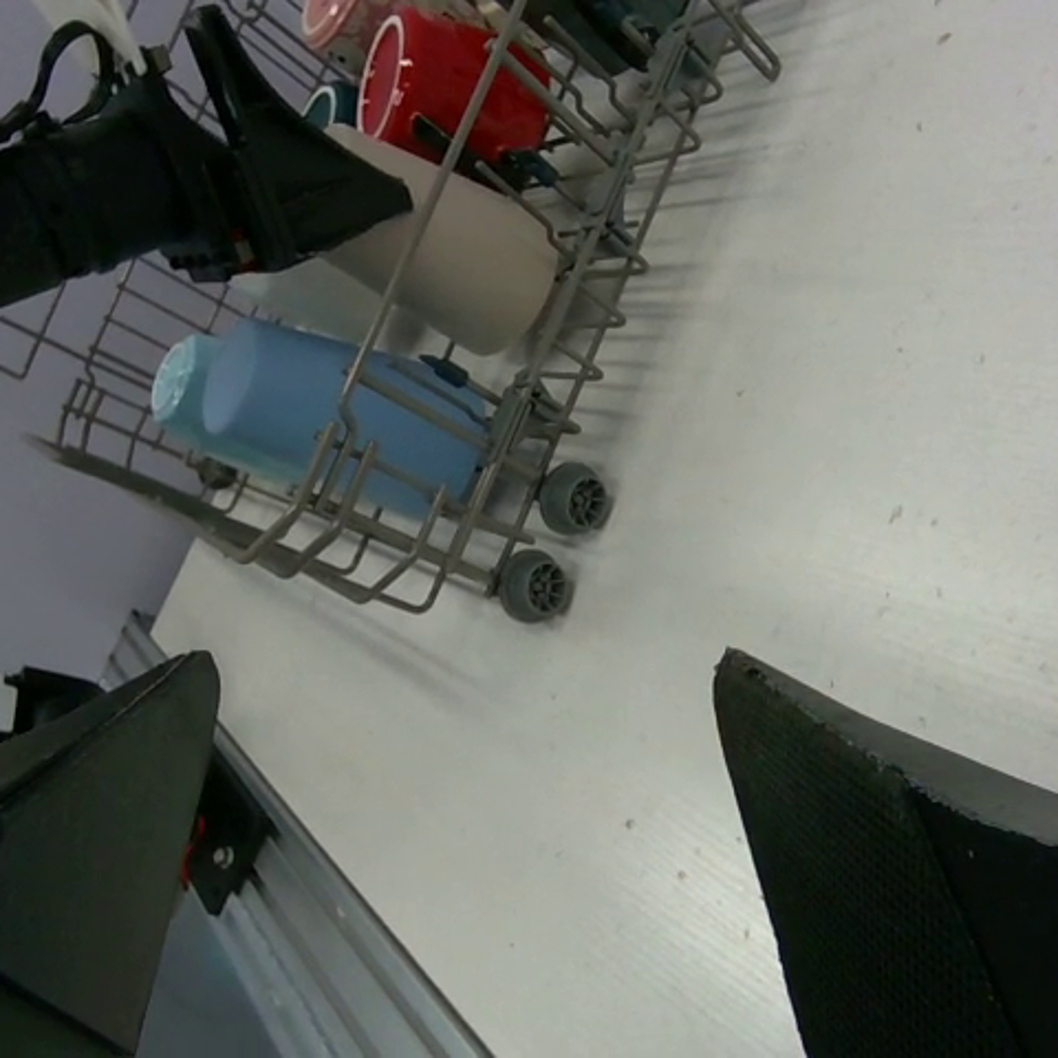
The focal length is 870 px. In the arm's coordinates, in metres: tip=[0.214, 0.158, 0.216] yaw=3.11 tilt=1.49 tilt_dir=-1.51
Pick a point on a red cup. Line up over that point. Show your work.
Red cup: pixel (424, 65)
Spot straight below the gripper: (947, 845)
Gap right in the image ≈ -0.092 m
Gap up in the image ≈ 0.384 m
Image right, in the arm's axes = (cos(yaw), sin(yaw)) = (cos(3.11), sin(3.11)) = (-1.000, 0.032)
Image up, in the arm's axes = (-sin(yaw), cos(yaw)) = (-0.032, -1.000)
Move = gap right × image right + gap up × image up = -0.092 × (-1.000, 0.032) + 0.384 × (-0.032, -1.000) = (0.080, -0.387) m
Target = tip + move = (0.214, 0.158) + (0.080, -0.387) = (0.294, -0.229) m
Distance to move = √(0.080² + (-0.387)²) = 0.395 m
Already lined up (within 0.02 m)? 0.395 ≥ 0.02, so no
